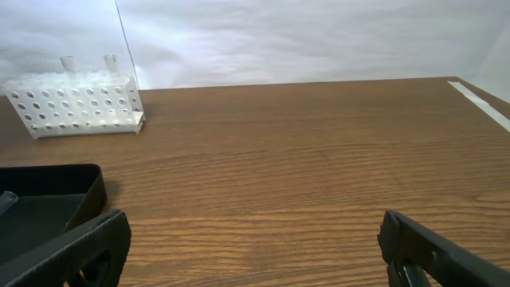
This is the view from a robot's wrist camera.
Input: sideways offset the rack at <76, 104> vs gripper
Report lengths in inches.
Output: left by 11.3 inches
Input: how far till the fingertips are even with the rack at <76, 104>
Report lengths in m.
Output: ~0.314 meters
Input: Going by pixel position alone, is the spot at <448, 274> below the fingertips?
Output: yes
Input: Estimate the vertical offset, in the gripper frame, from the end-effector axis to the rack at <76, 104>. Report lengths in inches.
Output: down by 2.4 inches
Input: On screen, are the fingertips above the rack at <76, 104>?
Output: no
